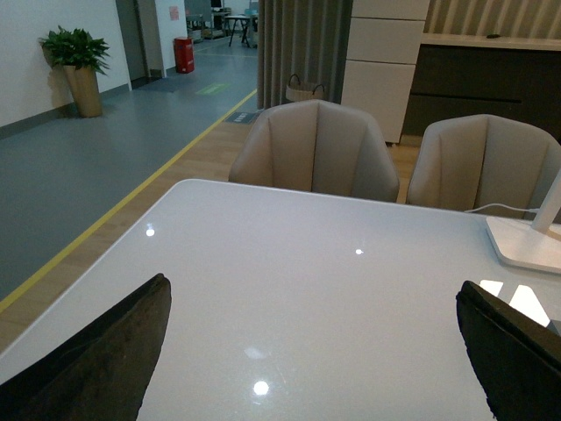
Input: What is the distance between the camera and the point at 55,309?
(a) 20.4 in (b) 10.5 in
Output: a
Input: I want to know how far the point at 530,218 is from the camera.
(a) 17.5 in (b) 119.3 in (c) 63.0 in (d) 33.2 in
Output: d
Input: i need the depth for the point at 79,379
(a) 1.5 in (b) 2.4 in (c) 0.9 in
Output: b
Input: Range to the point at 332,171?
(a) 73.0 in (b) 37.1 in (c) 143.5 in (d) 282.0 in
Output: b
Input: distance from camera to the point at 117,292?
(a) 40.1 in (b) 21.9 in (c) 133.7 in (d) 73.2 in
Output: b
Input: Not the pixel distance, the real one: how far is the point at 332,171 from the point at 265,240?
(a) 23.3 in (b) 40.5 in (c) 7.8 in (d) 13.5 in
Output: d
